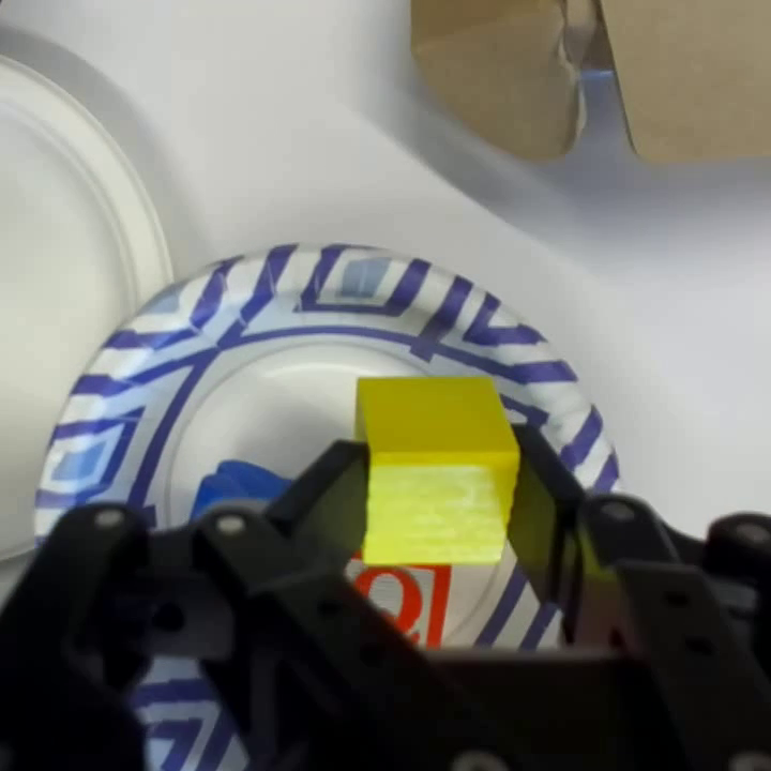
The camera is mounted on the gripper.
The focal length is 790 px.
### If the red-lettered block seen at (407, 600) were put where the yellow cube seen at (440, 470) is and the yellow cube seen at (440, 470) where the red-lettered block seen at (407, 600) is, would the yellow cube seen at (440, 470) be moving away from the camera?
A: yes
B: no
B

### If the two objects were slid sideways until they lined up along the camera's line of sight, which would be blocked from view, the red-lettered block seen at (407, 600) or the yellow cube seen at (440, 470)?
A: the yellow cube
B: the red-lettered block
A

